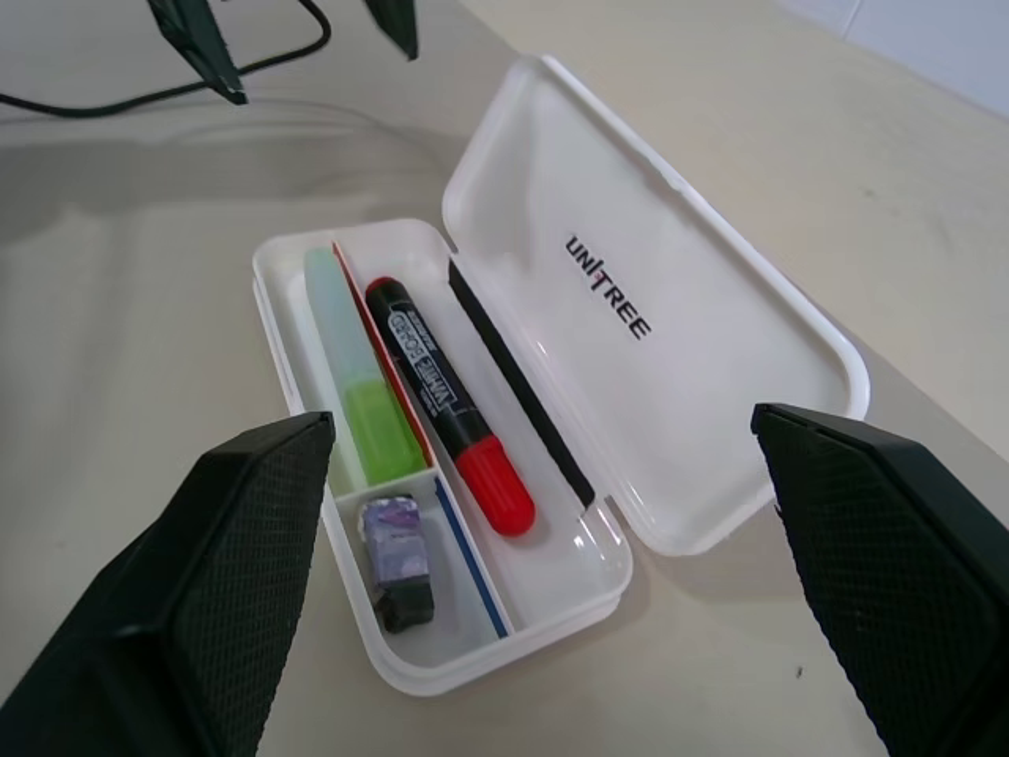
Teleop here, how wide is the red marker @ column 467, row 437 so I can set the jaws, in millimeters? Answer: Approximately 16 millimeters.
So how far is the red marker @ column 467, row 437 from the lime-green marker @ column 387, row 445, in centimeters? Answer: Best guess: 2.8 centimeters.
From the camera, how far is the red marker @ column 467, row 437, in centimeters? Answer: Estimated at 21.3 centimeters.
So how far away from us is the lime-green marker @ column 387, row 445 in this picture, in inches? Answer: Its depth is about 8.0 inches.
